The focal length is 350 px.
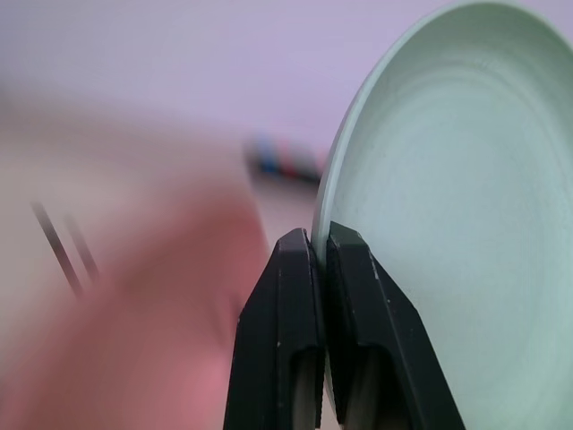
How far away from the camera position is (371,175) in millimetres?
120

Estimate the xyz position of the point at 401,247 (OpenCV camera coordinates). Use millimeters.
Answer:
(42, 11, 125)

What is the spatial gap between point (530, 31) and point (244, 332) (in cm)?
16.2

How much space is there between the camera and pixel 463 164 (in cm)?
14.2

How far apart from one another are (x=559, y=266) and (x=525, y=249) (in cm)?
2.9

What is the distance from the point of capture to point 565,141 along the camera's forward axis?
6.59 inches

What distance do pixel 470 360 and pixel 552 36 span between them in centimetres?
13.6

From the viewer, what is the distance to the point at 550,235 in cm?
16.7

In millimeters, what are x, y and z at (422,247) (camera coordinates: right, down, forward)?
(51, 11, 129)

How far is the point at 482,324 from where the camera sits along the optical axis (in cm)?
14.5

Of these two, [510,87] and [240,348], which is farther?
[510,87]

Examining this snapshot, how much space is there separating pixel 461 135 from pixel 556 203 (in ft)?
0.234

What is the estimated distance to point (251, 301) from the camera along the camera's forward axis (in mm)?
67

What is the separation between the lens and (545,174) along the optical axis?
0.166 m

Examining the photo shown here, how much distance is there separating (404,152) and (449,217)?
0.107 ft

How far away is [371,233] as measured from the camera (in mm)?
119

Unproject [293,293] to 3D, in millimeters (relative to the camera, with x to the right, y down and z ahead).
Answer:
(2, 14, 67)

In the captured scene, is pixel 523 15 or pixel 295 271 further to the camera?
pixel 523 15

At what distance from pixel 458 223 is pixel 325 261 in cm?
8.3

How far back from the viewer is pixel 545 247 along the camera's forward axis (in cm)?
16.5
